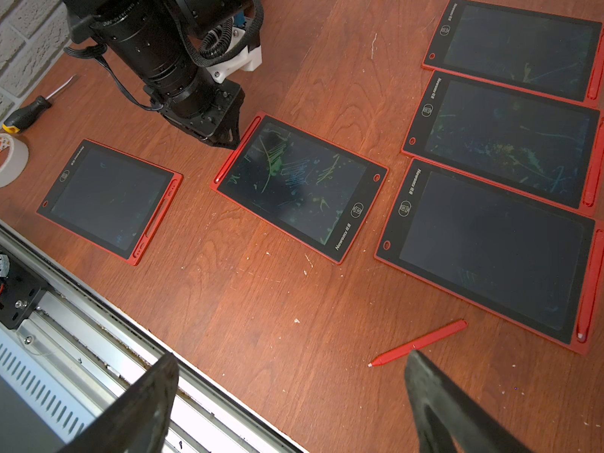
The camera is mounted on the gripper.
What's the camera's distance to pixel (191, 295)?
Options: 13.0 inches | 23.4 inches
13.0 inches
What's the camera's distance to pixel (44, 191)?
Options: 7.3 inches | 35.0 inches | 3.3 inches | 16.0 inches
16.0 inches
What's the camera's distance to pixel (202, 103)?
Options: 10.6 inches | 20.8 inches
10.6 inches
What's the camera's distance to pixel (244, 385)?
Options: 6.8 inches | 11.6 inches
11.6 inches
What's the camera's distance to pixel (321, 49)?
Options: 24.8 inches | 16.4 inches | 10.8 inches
16.4 inches
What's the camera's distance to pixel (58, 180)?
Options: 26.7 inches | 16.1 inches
16.1 inches
